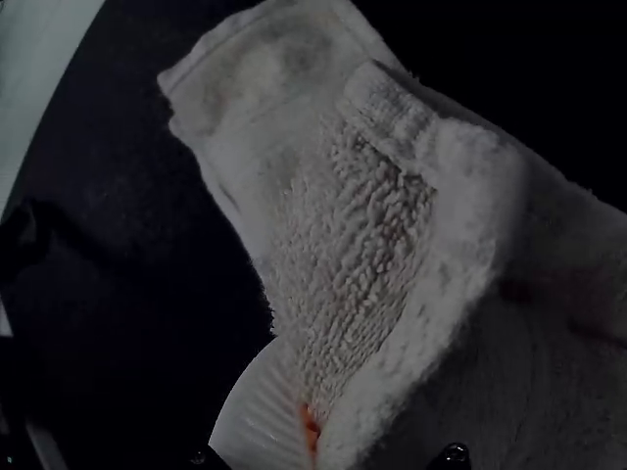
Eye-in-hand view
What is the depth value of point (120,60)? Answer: 36.7 cm
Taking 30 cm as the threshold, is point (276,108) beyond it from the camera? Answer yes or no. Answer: no
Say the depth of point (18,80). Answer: 54.1 cm
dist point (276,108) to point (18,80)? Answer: 50.0 cm
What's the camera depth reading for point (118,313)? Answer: 31.8 cm
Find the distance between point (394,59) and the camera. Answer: 21.7 cm
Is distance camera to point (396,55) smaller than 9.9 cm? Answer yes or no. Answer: no
